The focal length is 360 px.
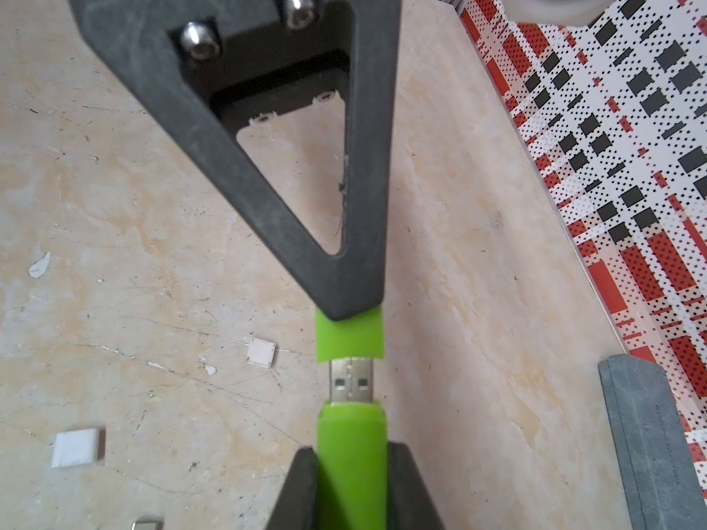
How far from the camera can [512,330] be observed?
370 millimetres

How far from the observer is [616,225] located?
485mm

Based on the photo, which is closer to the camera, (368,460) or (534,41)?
(368,460)

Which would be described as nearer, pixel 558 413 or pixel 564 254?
pixel 558 413

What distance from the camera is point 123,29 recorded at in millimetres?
68

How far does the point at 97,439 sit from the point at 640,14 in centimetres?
66.3

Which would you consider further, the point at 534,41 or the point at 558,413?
the point at 534,41

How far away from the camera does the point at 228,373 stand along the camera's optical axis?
239mm

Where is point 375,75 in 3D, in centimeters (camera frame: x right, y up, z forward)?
(0.5, 3.9, 8.0)

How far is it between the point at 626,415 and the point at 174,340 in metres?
0.420

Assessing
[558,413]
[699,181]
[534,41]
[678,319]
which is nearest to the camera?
[558,413]

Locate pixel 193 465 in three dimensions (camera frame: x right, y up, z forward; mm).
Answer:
(-96, -112, 210)

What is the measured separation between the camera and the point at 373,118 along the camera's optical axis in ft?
0.269

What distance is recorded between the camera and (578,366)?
38.9cm

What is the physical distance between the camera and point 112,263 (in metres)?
0.237

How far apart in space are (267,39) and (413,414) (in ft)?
0.878

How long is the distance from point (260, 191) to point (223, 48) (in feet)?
0.092

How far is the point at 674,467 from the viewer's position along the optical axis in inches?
13.22

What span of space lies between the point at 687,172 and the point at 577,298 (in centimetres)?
17.8

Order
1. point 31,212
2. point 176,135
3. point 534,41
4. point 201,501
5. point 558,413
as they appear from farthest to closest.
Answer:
point 534,41, point 558,413, point 31,212, point 201,501, point 176,135

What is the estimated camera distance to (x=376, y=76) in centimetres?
8.0

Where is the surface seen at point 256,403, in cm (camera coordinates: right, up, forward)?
(-6.6, -8.8, 23.8)

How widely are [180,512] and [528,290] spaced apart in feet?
1.237
